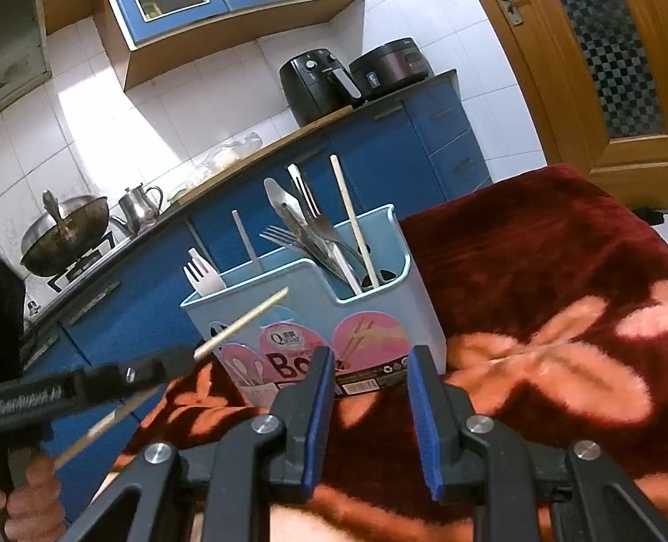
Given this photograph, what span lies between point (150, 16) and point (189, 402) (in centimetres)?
112.4

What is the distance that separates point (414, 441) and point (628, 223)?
0.254 meters

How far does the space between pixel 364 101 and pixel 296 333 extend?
1.142m

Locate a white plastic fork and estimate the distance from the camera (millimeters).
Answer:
(203,274), 320 millimeters

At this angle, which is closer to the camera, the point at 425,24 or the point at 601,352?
the point at 601,352

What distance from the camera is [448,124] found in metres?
1.325

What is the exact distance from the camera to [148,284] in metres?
0.726

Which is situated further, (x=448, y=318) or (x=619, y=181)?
(x=619, y=181)

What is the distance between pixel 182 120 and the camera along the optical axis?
47.55 inches

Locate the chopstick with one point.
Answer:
[243,321]

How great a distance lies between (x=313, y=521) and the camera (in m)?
0.174

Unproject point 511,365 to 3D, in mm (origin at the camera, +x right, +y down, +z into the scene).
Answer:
(110, 60, 202)

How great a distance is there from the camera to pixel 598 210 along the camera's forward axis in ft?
0.882

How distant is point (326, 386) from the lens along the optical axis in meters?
0.101

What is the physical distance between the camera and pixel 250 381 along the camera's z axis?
0.297 m

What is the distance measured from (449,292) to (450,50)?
1.401 meters

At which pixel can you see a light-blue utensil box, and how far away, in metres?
(309, 321), 0.242 metres

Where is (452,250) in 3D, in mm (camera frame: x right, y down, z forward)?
(128, -22, 375)

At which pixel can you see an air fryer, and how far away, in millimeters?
(317, 83), 1178 millimeters

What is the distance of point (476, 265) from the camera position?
32.4 cm

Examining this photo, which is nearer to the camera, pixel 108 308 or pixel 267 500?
pixel 267 500
